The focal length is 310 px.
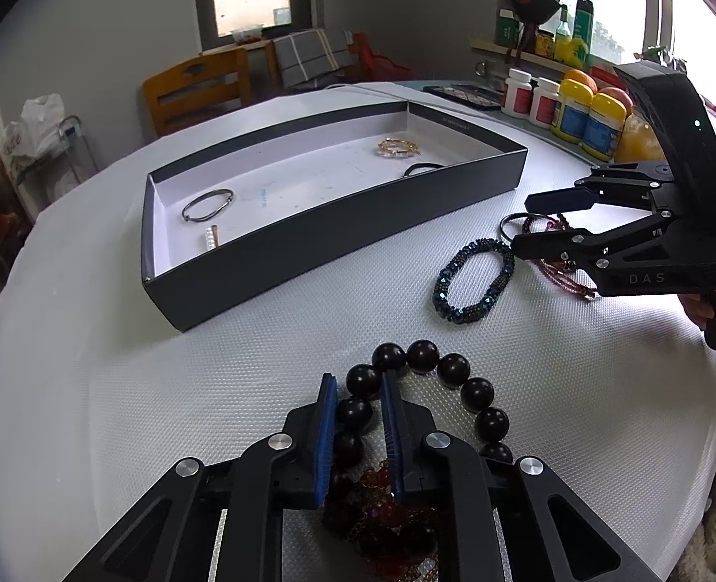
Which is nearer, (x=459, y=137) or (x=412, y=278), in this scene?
(x=412, y=278)

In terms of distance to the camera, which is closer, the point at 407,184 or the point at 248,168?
the point at 407,184

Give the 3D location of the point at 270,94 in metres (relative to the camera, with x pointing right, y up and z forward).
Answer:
(-0.348, 0.793, 1.019)

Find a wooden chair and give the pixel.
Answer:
(196, 90)

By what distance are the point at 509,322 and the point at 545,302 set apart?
3.4 cm

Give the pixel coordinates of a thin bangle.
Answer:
(208, 206)

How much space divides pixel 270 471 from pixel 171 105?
130.0cm

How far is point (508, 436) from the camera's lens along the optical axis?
4.33 inches

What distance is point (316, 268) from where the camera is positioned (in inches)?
7.13

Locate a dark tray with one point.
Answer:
(341, 218)

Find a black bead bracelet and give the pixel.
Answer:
(441, 377)

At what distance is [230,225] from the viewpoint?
0.21m

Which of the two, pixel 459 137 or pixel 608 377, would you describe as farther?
pixel 459 137

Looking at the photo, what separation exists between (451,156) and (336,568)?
336 mm

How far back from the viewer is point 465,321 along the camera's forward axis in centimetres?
15.0

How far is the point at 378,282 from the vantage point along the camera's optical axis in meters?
0.17

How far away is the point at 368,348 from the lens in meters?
0.14

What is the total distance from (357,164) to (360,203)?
0.421ft

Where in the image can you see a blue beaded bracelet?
(476, 280)

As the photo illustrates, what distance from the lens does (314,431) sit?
76 mm

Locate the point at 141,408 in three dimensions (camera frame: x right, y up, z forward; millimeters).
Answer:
(-112, -59, 121)

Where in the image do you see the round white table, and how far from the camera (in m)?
(161, 377), 0.133 m

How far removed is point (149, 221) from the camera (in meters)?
0.17
